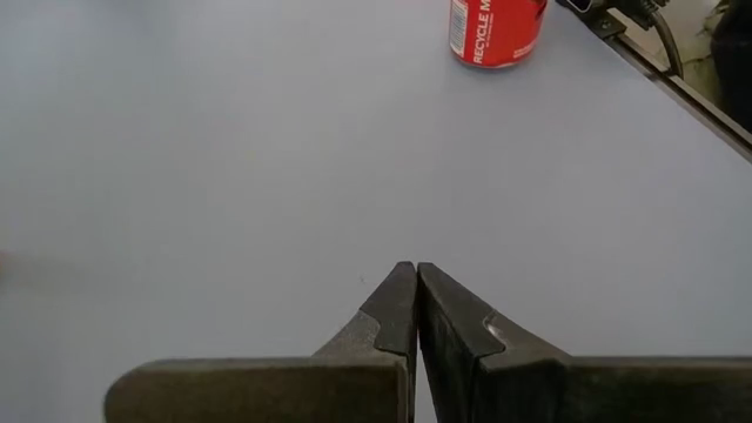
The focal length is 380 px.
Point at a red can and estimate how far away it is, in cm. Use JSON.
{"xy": [495, 25], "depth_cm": 25.1}
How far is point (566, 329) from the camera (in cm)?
18.9
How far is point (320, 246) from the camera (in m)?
0.228
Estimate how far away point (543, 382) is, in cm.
3.9
